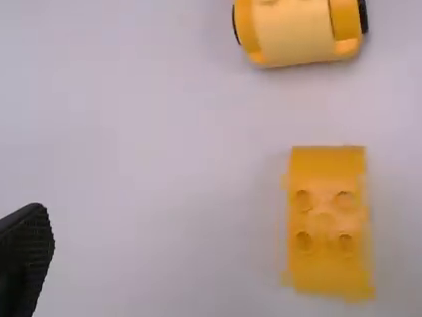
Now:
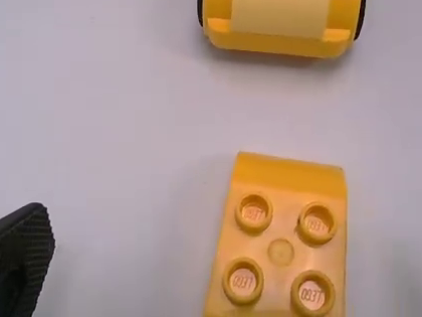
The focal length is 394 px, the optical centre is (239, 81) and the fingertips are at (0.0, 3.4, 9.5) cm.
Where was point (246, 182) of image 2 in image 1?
[298, 178]
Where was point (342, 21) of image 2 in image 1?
[347, 32]
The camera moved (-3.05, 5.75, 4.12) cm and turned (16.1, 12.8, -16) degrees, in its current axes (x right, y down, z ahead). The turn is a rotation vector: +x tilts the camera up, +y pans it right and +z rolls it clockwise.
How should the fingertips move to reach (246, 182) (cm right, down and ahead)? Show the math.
Same point in image 1: (298, 178)
Lens distortion: small
Without the rotation = (298, 178) rotated by (-16.1, -12.8, 16) degrees = (162, 308)
Disparity in y = 308 − 182 = 126 px
Pixels from centre = 308 − 81 = 227 px
Depth = (focal length × move down − pixels from centre × move ahead) / disparity = (394 × 5.75 − 227 × 4.12) / 126 = (2265.5 − 935.24) / 126 = 1330.26 / 126 = 10.6 cm
Right of the camera = (x − centre x) × depth / focal length = (246 − 239) × 10.6 / 394 = 0.2 cm
Down from the camera = (y − centre y) × depth / focal length = (182 − 81) × 10.6 / 394 = 2.7 cm
From the fingertips = (right, down, depth) − fingertips = (0.2, 2.7, 10.6) − (0.0, 3.4, 9.5) = (0.2, -0.7, 1.1) cm
If I closed now, would that point be between the fingertips? maybe
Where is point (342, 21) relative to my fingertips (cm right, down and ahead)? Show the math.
Same point in image 1: (347, 32)
Lens distortion: small
Without the rotation = (347, 32) rotated by (-16.1, -12.8, 16) degrees = (251, 161)
Disparity in y = 161 − 21 = 140 px
Pixels from centre = 161 − 81 = 80 px
Depth = (focal length × move down − pixels from centre × move ahead) / disparity = (394 × 5.75 − 80 × 4.12) / 140 = (2265.5 − 329.6) / 140 = 1935.9 / 140 = 13.8 cm
Right of the camera = (x − centre x) × depth / focal length = (342 − 239) × 13.8 / 394 = 3.6 cm
Down from the camera = (y − centre y) × depth / focal length = (21 − 81) × 13.8 / 394 = -2.1 cm
From the fingertips = (right, down, depth) − fingertips = (3.6, -2.1, 13.8) − (0.0, 3.4, 9.5) = (3.6, -5.5, 4.3) cm
If I closed now, would that point be between the fingertips? no
